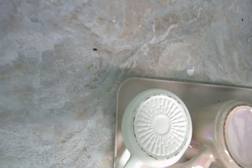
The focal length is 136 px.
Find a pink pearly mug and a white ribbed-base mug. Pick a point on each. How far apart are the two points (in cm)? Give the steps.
Pink pearly mug: pixel (245, 135), depth ≈ 16.8 cm
White ribbed-base mug: pixel (160, 126), depth ≈ 16.8 cm
Offset in the image plane ≈ 10.6 cm
Depth offset = 16.8 − 16.8 = 0.0 cm
Total distance = √(offset in the image plane² + depth offset²) = √(10.6² + 0.0²) = 10.6 cm
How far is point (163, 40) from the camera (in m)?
0.311
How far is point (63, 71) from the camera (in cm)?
23.8
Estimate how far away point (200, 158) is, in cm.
16.6
